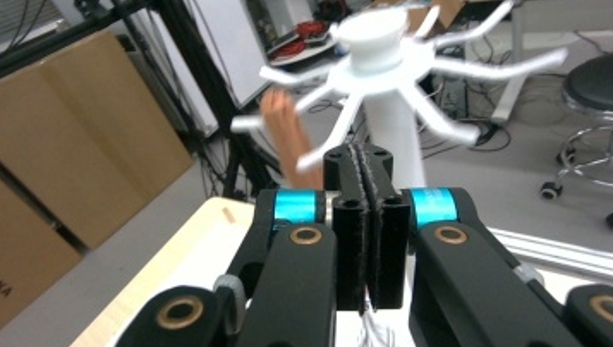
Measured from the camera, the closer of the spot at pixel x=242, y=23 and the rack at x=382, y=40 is the rack at x=382, y=40.
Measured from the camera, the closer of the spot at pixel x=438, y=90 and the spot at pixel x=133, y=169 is the spot at pixel x=438, y=90.
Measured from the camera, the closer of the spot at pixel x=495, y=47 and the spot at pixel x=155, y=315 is the spot at pixel x=155, y=315.
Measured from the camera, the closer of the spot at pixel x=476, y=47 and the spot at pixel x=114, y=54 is the spot at pixel x=114, y=54.
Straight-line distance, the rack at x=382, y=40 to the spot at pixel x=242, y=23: 259 cm.
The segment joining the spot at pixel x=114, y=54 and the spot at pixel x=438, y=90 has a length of 161 cm.
